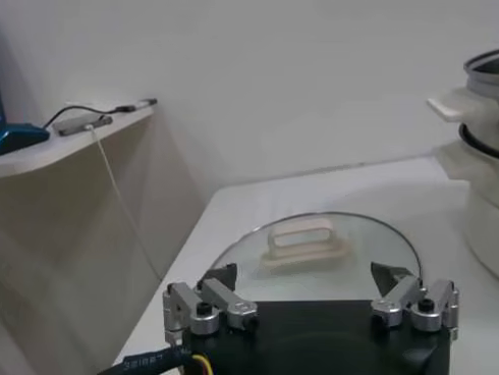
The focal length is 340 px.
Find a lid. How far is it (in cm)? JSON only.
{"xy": [302, 258], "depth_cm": 42.5}
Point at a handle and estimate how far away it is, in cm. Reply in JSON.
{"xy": [461, 107], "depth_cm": 30.5}
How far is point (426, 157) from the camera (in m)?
0.705
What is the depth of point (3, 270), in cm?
94.5
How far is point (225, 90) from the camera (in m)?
0.696
